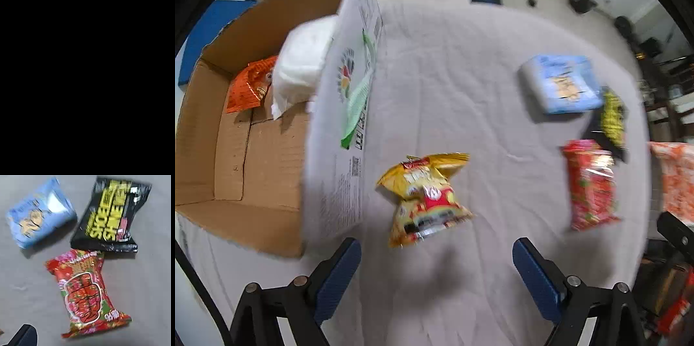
1. Say the depth of the red packet @ (87, 292). Tell me briefly.
About 8.2 inches.
2. Estimate how far from the lens the spot at pixel (56, 189) is. Tell me briefly.
Maybe 9.1 inches.
3. How much distance separates the camera from the spot at pixel (71, 183)? Tell me briefly.
Around 10.6 inches.
4. Could you estimate how far the spot at pixel (120, 239) is from the camera? Tell me briefly.
Roughly 8.6 inches.
5. Please compute the straight-line distance between the red packet @ (87, 292) and the spot at pixel (71, 183). Answer in a sentence.
I'd say 6.9 inches.
6. what is distance of the spot at pixel (158, 302) to the camera
Answer in a sentence.
Its depth is about 8.0 inches.
